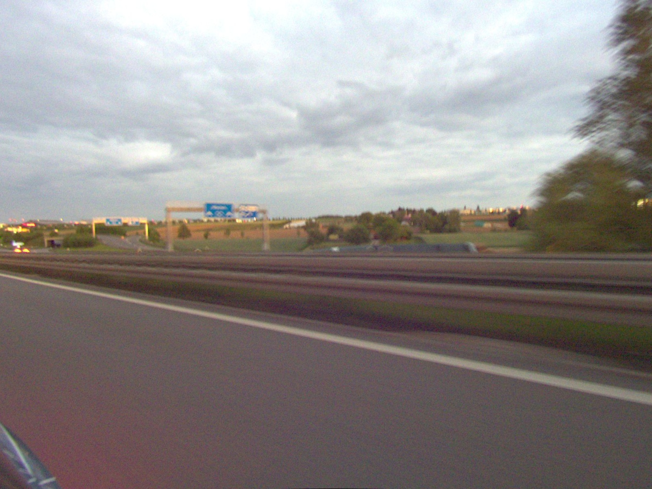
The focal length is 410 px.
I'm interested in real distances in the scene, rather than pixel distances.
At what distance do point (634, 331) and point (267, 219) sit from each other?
2692 inches

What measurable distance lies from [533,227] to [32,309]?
44.6 metres

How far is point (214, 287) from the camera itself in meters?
12.1

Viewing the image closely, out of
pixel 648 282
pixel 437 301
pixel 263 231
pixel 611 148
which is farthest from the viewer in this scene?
pixel 263 231

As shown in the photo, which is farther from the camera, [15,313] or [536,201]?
[536,201]

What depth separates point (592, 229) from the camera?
37735 millimetres

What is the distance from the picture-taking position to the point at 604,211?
38.2 m

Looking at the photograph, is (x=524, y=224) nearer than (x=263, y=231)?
Yes

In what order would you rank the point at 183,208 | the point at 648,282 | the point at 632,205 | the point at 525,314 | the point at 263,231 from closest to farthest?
1. the point at 525,314
2. the point at 648,282
3. the point at 632,205
4. the point at 183,208
5. the point at 263,231

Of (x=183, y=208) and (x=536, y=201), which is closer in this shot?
(x=536, y=201)

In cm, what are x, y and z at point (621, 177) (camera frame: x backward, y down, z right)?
(-3986, -647, 2957)

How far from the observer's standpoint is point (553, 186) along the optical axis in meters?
45.6

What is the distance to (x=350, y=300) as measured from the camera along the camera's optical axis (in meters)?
9.31

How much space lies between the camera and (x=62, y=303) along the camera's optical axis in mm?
11641

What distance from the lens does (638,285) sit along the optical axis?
7.02m

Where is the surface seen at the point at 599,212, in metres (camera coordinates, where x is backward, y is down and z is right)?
(-40.80, -3.13, 27.94)

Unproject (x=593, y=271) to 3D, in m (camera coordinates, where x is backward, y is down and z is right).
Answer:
(-5.03, 0.33, 3.37)

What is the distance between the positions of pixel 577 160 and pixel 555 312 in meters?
48.8

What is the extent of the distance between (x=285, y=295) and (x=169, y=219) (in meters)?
56.4

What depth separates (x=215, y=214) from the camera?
66562 millimetres

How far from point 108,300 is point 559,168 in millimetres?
51695

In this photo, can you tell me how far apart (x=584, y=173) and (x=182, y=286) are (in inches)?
1841

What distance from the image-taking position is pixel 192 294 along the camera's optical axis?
12.2m
